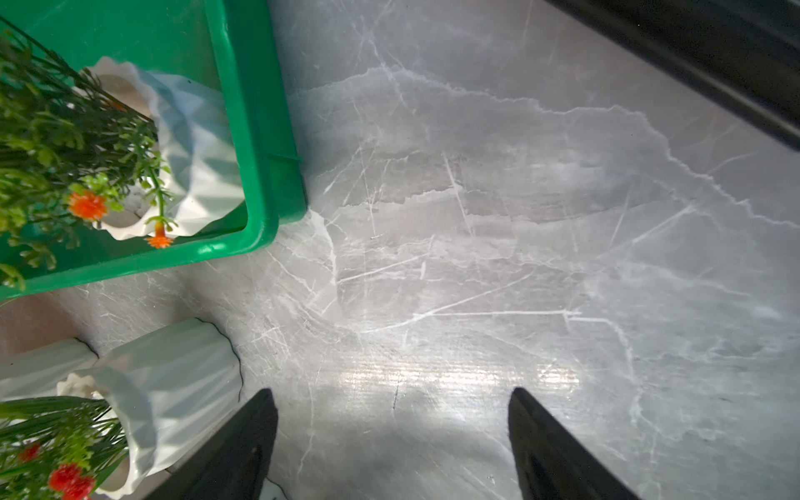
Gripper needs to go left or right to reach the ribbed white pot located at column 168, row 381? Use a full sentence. To grasp the ribbed white pot located at column 168, row 381, the jaws have to slide left.
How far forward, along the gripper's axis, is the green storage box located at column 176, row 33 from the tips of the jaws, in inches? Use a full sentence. For the fingertips to be even with the green storage box located at column 176, row 33, the arm must advance 7.9 in.
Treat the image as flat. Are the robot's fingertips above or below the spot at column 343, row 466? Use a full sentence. The robot's fingertips appear above the spot at column 343, row 466 in the image.
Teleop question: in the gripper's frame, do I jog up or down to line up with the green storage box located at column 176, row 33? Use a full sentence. For pointing at the green storage box located at column 176, row 33, the required vertical shift in the gripper's own frame is up.
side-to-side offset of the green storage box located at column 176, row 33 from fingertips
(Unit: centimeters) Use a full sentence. The side-to-side move that centers the gripper on the green storage box located at column 176, row 33 is 17.1 cm left.
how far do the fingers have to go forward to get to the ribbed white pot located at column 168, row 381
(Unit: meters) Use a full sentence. Ignoring sideways offset, the ribbed white pot located at column 168, row 381 is ahead of the fingertips along the tool axis by 0.072 m.
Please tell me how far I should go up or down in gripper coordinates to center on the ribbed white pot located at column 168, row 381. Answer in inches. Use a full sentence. For the arm to point straight at the ribbed white pot located at column 168, row 381, its up/down shift in the end effector's frame is 3.1 in down.
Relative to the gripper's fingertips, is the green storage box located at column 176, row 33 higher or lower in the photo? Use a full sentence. The green storage box located at column 176, row 33 is higher in the photo.
